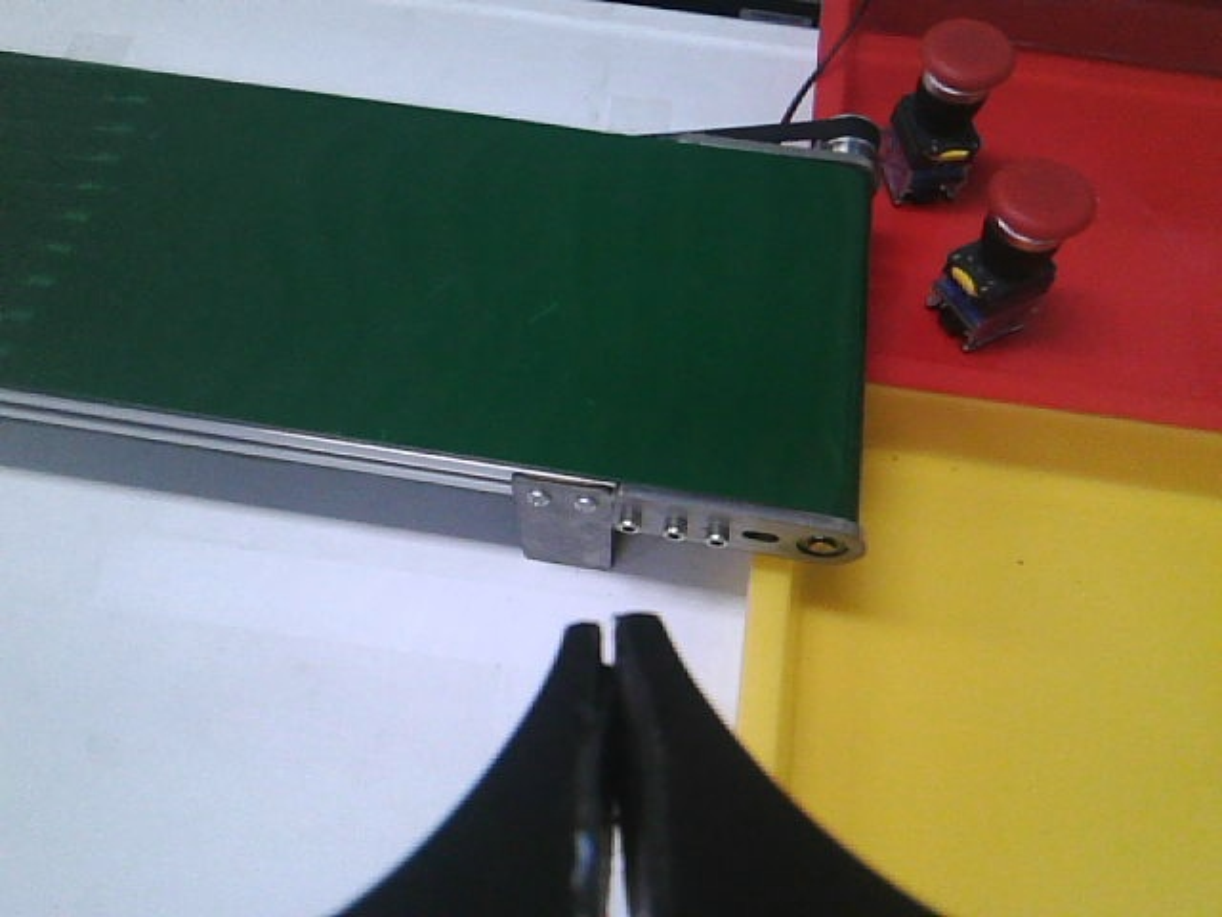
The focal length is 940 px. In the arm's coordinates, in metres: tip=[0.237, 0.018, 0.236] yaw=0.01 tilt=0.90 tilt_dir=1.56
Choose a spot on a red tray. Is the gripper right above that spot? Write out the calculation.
Red tray: pixel (1127, 268)
Where the gripper would land: (615, 892)
Gap right in the picture ~ 0.237 m
Gap up in the picture ~ 0.254 m
Picture right, in the arm's axes = (cos(yaw), sin(yaw)) = (cos(0.01), sin(0.01)) = (1.000, 0.010)
Picture up, in the arm's axes = (-sin(yaw), cos(yaw)) = (-0.010, 1.000)
Move = gap right * picture right + gap up * picture up = 0.237 * (1.000, 0.010) + 0.254 * (-0.010, 1.000) = (0.234, 0.256) m
Goal = tip + move = (0.237, 0.018) + (0.234, 0.256) = (0.471, 0.274) m
Length of the move = sqrt(0.234**2 + 0.256**2) = 0.347 m
Lined up (within 0.02 m)? 0.347 >= 0.02, so no
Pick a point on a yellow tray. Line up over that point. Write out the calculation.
Yellow tray: pixel (1012, 669)
Where the gripper would land: (615, 892)
Gap right in the picture ~ 0.145 m
Gap up in the picture ~ 0.071 m
Picture right, in the arm's axes = (cos(yaw), sin(yaw)) = (cos(0.01), sin(0.01)) = (1.000, 0.010)
Picture up, in the arm's axes = (-sin(yaw), cos(yaw)) = (-0.010, 1.000)
Move = gap right * picture right + gap up * picture up = 0.145 * (1.000, 0.010) + 0.071 * (-0.010, 1.000) = (0.144, 0.072) m
Goal = tip + move = (0.237, 0.018) + (0.144, 0.072) = (0.381, 0.090) m
Length of the move = sqrt(0.144**2 + 0.072**2) = 0.161 m
Lined up before moving (within 0.02 m)? 0.161 >= 0.02, so no
